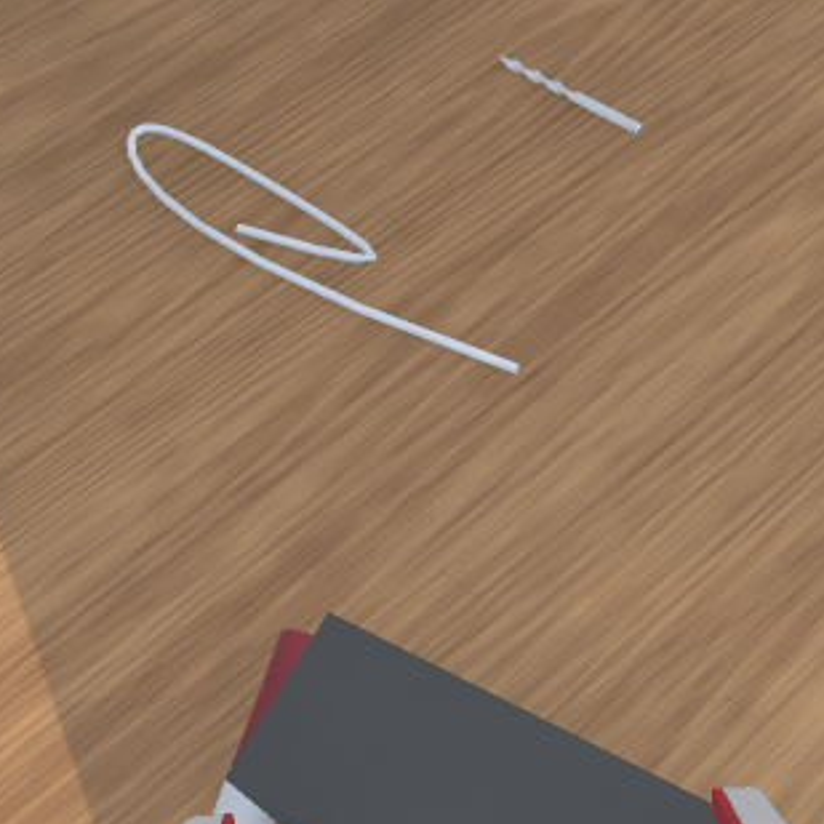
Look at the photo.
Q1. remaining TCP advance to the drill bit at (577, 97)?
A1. 22.1 centimetres

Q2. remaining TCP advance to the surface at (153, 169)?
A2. 23.0 centimetres

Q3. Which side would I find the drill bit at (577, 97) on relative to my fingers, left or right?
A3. Right

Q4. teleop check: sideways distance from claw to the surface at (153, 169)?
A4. Left by 9.3 centimetres

